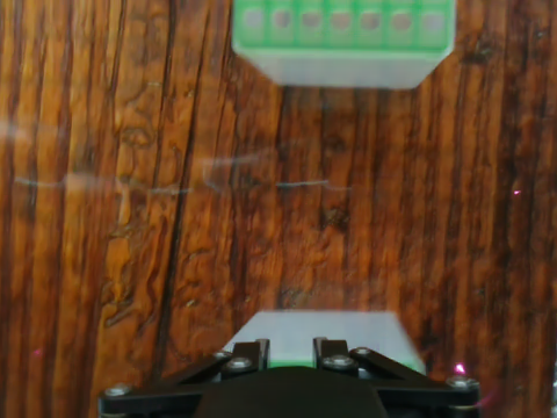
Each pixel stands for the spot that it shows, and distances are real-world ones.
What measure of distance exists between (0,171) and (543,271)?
469mm

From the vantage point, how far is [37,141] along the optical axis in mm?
470

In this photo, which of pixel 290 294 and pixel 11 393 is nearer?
pixel 290 294

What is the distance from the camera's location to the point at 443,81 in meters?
0.417

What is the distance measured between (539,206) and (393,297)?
0.137m

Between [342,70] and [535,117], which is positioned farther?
[535,117]

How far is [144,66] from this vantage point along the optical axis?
453 millimetres

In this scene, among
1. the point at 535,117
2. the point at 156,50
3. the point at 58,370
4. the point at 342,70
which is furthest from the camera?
the point at 58,370

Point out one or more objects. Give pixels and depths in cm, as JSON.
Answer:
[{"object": "low rack", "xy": [344, 27], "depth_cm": 29.5}, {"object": "holder", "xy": [324, 329], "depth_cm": 40.3}]

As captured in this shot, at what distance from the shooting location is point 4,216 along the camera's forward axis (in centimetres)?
47.8

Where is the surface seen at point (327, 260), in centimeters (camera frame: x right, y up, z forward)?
(4.1, -4.3, 43.9)

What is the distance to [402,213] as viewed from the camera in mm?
427

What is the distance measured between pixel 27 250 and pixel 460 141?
0.385 metres

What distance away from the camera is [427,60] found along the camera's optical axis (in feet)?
0.983

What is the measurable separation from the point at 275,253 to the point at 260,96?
133mm

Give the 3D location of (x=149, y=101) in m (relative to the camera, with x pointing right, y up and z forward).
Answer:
(-0.111, 0.092, 0.454)

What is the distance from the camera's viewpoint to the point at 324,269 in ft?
1.442

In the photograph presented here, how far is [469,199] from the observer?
419 mm
